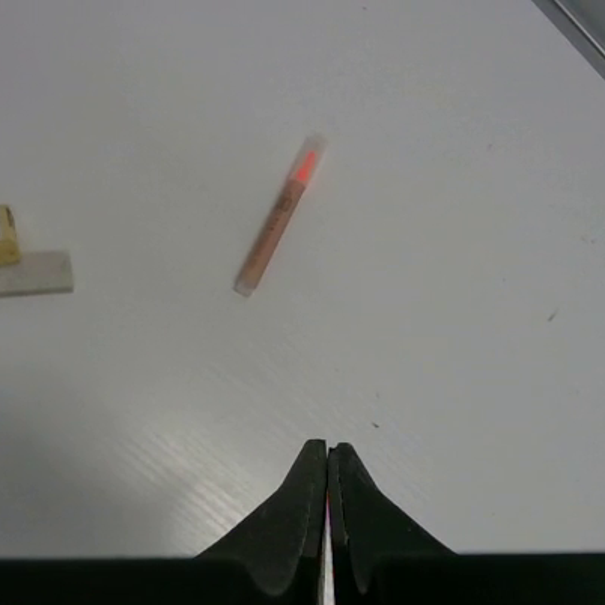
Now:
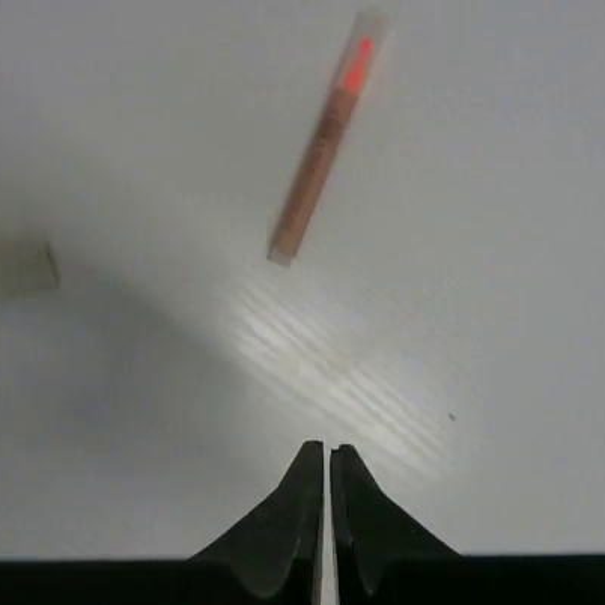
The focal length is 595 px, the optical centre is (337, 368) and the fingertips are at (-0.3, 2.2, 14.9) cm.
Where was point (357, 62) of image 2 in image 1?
[305, 164]
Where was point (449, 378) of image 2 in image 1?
[372, 396]
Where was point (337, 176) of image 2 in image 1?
[289, 237]
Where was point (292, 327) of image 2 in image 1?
[250, 347]
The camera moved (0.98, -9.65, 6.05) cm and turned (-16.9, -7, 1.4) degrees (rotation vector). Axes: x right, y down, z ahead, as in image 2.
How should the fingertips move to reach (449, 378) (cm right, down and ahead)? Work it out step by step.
Same point in image 1: (372, 396)
Lens distortion: small
Without the rotation = (372, 396) rotated by (16.9, 7, -1.4) degrees = (447, 214)
Parallax in y = 214 - 378 = -164 px
Pixels from centre = 214 - 368 = -154 px
Depth = (focal length * move down - pixels from centre * move ahead) / parallax = (595 * (-9.65) - (-154) * 6.05) / (-164) = (-5741.75 - (-931.7)) / (-164) = -4810.05 / (-164) = 29.3 cm
Right of the camera = (x - centre x) * depth / focal length = (449 - 337) * 29.3 / 595 = 5.5 cm
Down from the camera = (y - centre y) * depth / focal length = (378 - 368) * 29.3 / 595 = 0.5 cm
From the fingertips = (right, down, depth) - fingertips = (5.5, 0.5, 29.3) - (-0.3, 2.2, 14.9) = (5.8, -1.7, 14.4) cm
Between the fingers? no
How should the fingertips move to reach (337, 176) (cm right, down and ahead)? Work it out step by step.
Same point in image 1: (289, 237)
Lens distortion: small
Without the rotation = (289, 237) rotated by (16.9, 7, -1.4) degrees = (355, 35)
Parallax in y = 35 - 176 = -141 px
Pixels from centre = 35 - 368 = -333 px
Depth = (focal length * move down - pixels from centre * move ahead) / parallax = (595 * (-9.65) - (-333) * 6.05) / (-141) = (-5741.75 - (-2014.65)) / (-141) = -3727.1 / (-141) = 26.4 cm
Right of the camera = (x - centre x) * depth / focal length = (337 - 337) * 26.4 / 595 = 0.0 cm
Down from the camera = (y - centre y) * depth / focal length = (176 - 368) * 26.4 / 595 = -8.5 cm
From the fingertips = (right, down, depth) - fingertips = (0.0, -8.5, 26.4) - (-0.3, 2.2, 14.9) = (0.3, -10.7, 11.5) cm
Between the fingers? no
